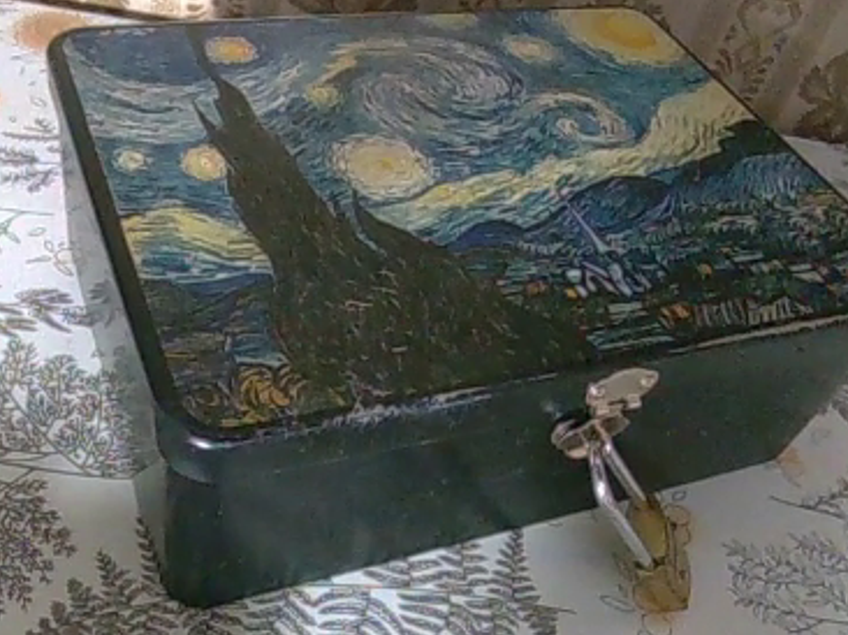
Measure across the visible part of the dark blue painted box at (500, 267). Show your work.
Actual size ≈ 18.7 cm
Endpoints: (435, 16), (564, 512)
Size in the image = √((564 - 435)² + (512 - 16)²) = 513 px
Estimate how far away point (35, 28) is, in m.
0.454
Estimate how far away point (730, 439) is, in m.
0.305
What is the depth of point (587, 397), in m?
0.240
